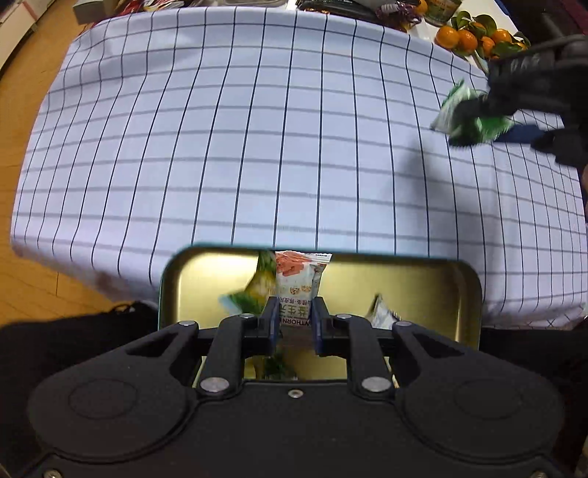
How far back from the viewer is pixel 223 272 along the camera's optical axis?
0.778ft

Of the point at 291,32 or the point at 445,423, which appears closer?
the point at 445,423

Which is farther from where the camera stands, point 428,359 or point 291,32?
point 291,32

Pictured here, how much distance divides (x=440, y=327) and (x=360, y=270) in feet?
0.36

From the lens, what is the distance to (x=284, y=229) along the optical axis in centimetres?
26.2

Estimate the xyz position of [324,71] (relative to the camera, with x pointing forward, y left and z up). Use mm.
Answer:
(296, -35, 211)

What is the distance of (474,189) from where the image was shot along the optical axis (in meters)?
0.28

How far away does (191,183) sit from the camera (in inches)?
10.43

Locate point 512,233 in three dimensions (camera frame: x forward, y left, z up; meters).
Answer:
(0.274, -0.277, 0.008)

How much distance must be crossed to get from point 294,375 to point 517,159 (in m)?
0.41

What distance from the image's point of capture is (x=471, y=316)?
23.5cm

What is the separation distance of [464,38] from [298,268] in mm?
461

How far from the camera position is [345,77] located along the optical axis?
0.30 metres

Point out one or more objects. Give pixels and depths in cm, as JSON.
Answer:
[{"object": "orange-and-white snack packet", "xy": [298, 279], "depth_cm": 14.9}, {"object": "green-and-yellow packet", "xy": [257, 291], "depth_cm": 21.5}, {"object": "silver packet", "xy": [382, 313], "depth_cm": 22.8}, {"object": "gold tin tray", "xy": [434, 283], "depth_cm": 25.3}, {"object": "blue-checked tablecloth", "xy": [257, 129], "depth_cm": 27.8}]

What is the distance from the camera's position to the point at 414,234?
26.8 cm

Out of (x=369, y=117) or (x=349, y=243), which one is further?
(x=369, y=117)

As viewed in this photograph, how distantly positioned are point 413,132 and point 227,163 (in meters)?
0.21

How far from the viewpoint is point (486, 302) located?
0.26m
